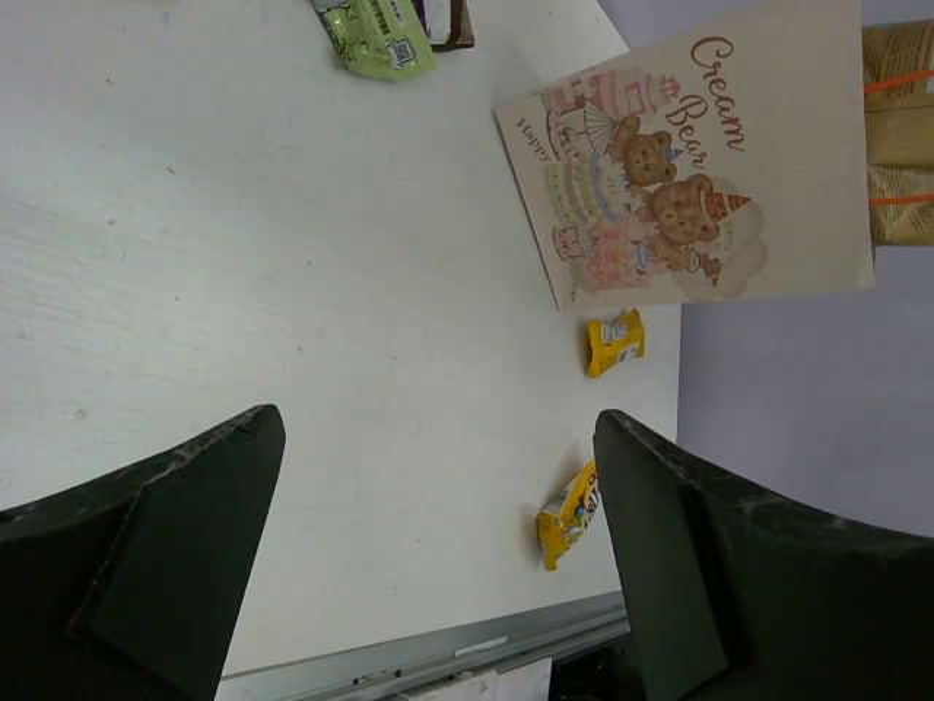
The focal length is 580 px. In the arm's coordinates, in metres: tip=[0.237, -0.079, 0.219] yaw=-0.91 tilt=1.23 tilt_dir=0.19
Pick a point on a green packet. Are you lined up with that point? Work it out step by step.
Green packet: at (377, 35)
Going straight down, the gripper lands at: (118, 418)
Error right in the picture ≈ 0.147 m
Error up in the picture ≈ 0.275 m
Picture right, in the arm's axes = (cos(yaw), sin(yaw)) = (cos(-0.91), sin(-0.91)) = (0.614, -0.790)
Picture up, in the arm's axes = (-sin(yaw), cos(yaw)) = (0.790, 0.614)
Move = error right × picture right + error up × picture up = 0.147 × (0.614, -0.790) + 0.275 × (0.790, 0.614) = (0.308, 0.053) m
Target = tip + move = (0.237, -0.079) + (0.308, 0.053) = (0.545, -0.026) m
Length of the move = √(0.308² + 0.053²) = 0.313 m
Lined up (within 0.02 m)? 0.313 ≥ 0.02, so no
